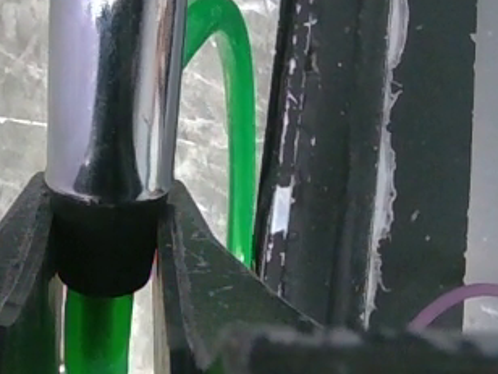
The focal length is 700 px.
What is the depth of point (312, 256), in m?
0.427
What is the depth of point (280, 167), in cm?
44.1
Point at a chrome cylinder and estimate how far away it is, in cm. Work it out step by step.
Location: (117, 0)
Edge pixels: (48, 73), (179, 76)
Size in the image = √((179 − 48)² + (76 − 73)²) = 131 px
Real size ≈ 2.1 cm
Distance = focal length × real size / size in the image = 700 × 2.1 / 131 = 11.2 cm
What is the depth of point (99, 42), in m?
0.105
